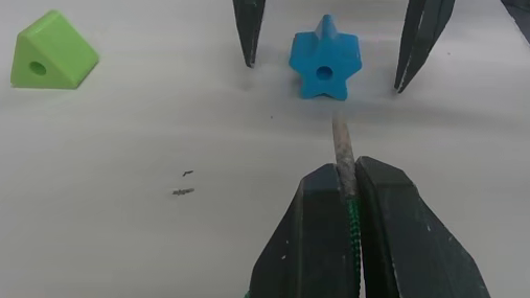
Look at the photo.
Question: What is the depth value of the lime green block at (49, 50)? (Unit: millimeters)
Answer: 190 millimetres

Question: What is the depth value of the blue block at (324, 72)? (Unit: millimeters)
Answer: 192 millimetres

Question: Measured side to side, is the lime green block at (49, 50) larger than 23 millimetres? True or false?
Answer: True

